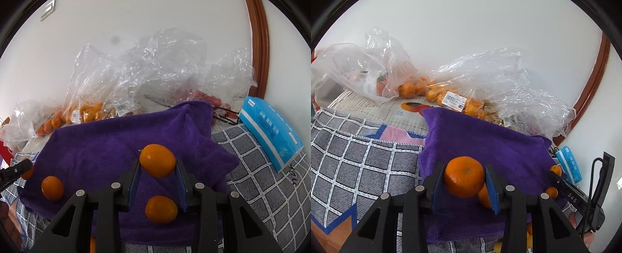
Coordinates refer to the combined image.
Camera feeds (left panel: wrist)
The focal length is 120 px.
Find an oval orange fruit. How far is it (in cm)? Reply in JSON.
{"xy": [158, 159], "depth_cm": 10.2}
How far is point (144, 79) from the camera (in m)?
0.230
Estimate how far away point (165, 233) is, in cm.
7.9
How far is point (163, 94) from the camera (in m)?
0.248
